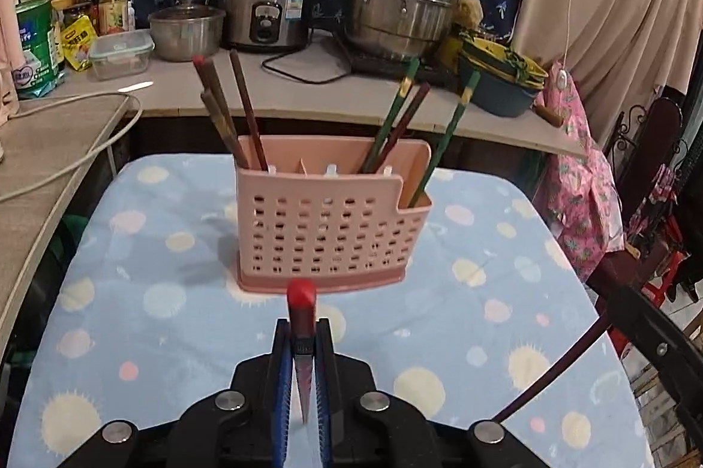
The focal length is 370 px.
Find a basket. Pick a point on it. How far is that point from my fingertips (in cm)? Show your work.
Where the fingertips would meet: at (302, 328), depth ≈ 13.1 cm
Basket: at (343, 229), depth ≈ 32.9 cm
Forward = object depth - fingertip depth = 32.9 - 13.1 = 19.8 cm
Right of the fingertips ≈ 3.6 cm
Down from the fingertips ≈ -3.7 cm
Straight-line distance = √(forward² + right² + down²) = √(19.8² + 3.6² + (-3.7)²) = 20.5 cm
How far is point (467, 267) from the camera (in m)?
0.427
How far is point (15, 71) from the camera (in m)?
0.526
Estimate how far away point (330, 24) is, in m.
1.090
